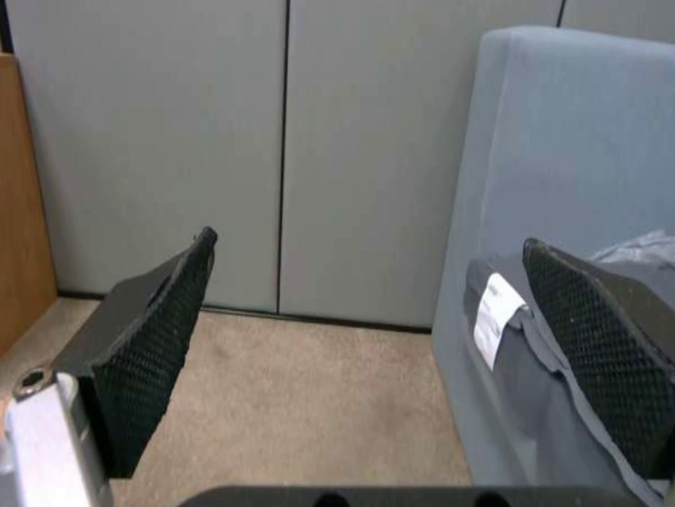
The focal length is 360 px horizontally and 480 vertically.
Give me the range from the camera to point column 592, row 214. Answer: The camera is 66.0 cm from point column 592, row 214.
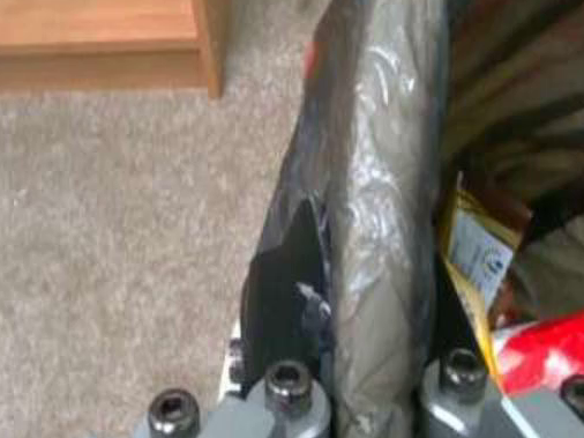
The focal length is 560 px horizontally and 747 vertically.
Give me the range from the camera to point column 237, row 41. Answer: The camera is 68.1 cm from point column 237, row 41.
